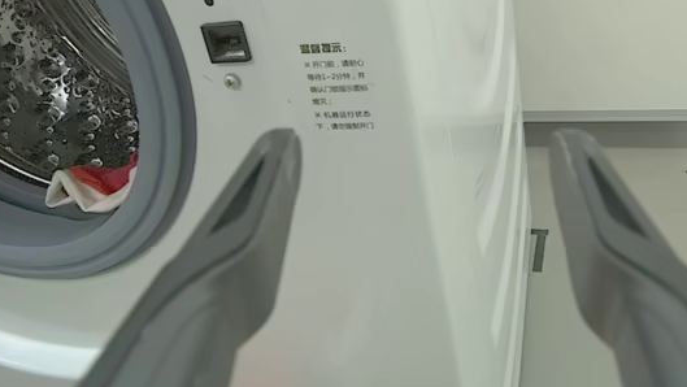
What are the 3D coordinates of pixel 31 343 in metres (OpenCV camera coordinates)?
(-0.247, 0.117, 0.530)

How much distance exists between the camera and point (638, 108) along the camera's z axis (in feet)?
3.08

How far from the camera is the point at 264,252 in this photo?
0.09 metres

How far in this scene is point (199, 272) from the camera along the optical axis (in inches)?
3.30

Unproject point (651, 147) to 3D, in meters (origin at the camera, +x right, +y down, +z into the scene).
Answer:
(0.505, -0.077, 1.018)

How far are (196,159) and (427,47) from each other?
6.15 inches

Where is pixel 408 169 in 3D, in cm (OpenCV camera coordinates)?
(3.1, -1.3, 32.3)

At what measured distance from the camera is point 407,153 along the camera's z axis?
0.32m

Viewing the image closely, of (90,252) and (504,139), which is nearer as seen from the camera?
(90,252)

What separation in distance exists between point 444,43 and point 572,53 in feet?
2.12

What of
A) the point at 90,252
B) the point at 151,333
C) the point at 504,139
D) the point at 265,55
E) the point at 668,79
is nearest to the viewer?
the point at 151,333

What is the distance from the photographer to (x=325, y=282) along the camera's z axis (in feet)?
1.26

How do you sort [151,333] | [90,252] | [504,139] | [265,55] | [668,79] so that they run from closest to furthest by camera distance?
[151,333] → [265,55] → [90,252] → [504,139] → [668,79]

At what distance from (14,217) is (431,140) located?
0.36 meters

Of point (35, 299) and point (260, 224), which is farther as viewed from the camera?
point (35, 299)

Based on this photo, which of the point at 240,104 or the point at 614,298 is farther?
the point at 240,104

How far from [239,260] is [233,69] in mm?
270

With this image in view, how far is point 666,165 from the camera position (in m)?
0.97

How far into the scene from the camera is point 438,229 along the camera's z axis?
1.132ft

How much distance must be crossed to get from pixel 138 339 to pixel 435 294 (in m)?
0.30

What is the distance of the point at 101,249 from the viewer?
449mm

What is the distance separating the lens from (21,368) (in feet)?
1.73

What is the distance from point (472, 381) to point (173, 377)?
15.11 inches
